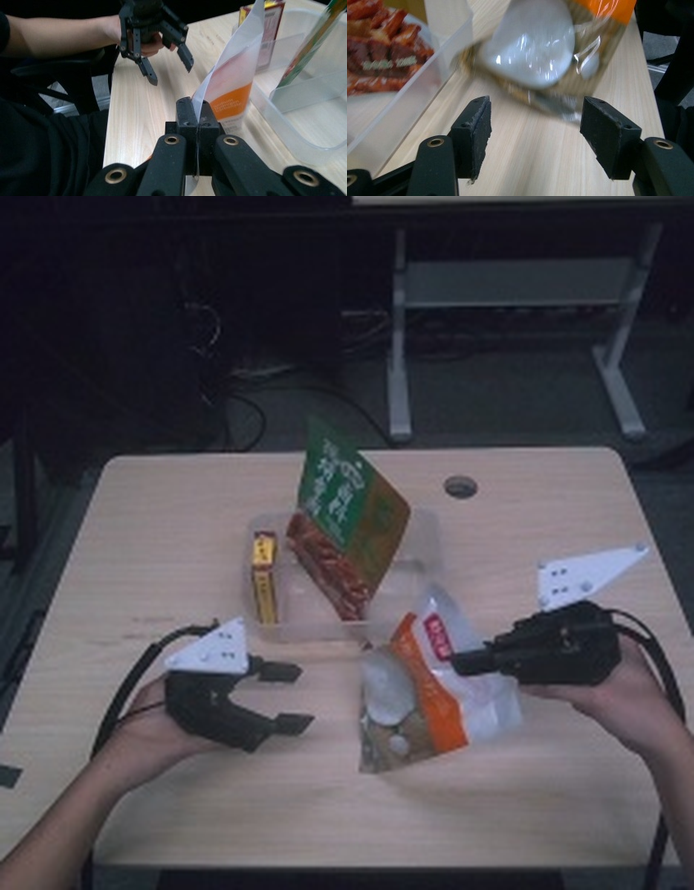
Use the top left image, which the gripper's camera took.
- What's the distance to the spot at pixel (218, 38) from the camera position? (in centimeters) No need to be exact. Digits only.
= 47
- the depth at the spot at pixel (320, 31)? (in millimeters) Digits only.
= 181
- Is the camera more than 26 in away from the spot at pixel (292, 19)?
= No
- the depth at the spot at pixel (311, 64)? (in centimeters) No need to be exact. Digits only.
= 31
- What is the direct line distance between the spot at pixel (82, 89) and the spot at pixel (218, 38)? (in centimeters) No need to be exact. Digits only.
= 41
